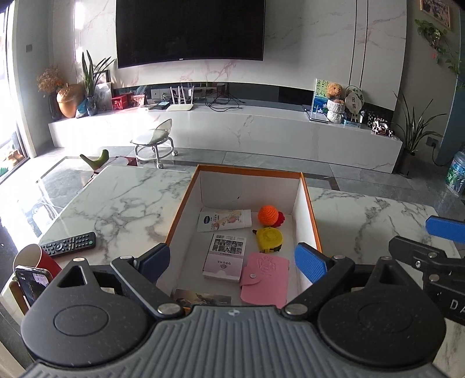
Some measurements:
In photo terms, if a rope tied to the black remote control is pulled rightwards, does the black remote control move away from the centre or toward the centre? Toward the centre
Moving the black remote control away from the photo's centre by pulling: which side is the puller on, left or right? Left
